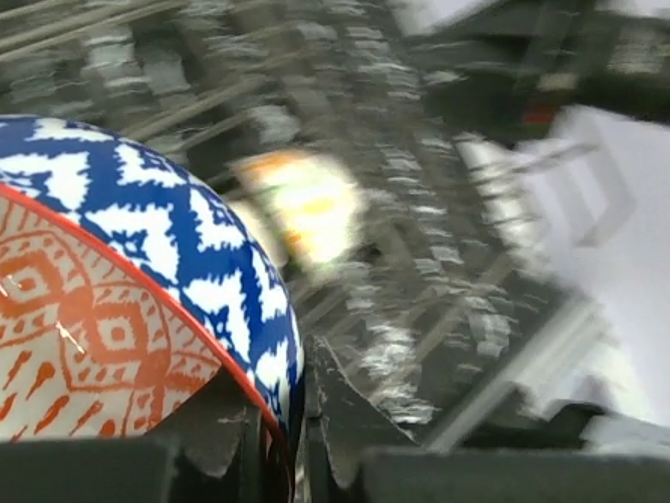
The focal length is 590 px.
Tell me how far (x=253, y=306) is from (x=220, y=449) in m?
0.03

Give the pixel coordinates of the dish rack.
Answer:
(41, 35)

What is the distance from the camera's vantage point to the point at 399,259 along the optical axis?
645mm

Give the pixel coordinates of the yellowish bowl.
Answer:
(303, 208)

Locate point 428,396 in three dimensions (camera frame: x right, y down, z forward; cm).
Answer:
(9.9, 15.6, 63.1)

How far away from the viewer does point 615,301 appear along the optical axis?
33.11 inches

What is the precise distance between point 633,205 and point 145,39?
616mm

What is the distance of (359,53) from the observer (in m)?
0.67

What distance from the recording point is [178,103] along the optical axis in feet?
1.74

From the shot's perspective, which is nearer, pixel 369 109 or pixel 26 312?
pixel 26 312

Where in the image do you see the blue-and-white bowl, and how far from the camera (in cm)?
(146, 222), 8.7 cm

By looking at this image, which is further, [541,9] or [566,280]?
[566,280]

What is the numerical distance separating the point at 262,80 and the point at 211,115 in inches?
2.91

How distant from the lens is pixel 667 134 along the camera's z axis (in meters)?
0.70

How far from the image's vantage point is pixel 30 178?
0.264 ft

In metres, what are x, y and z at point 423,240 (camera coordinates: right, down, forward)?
(0.099, -0.012, 0.671)

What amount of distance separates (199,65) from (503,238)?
42.4 cm

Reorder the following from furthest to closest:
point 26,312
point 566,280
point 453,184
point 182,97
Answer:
point 566,280
point 453,184
point 182,97
point 26,312

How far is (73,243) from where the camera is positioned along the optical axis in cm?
15.1

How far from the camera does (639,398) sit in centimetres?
84.5
